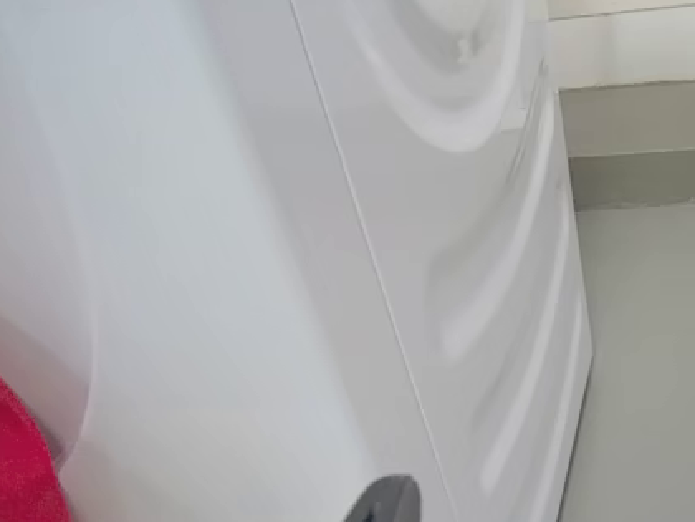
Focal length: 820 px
3D distance between point x=338, y=425 and point x=578, y=415 = 44 centimeters
point x=530, y=415 distance from lens = 52 centimeters
camera-to-point x=578, y=415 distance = 68 centimeters
distance camera to point x=338, y=425 = 30 centimeters
point x=412, y=236 distance to camera = 36 centimeters
point x=80, y=511 camera range = 39 centimeters
